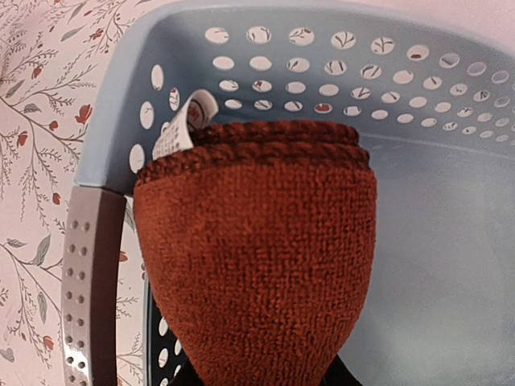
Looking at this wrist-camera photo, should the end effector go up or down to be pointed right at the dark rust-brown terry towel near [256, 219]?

Up

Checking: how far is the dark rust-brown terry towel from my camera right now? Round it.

5cm

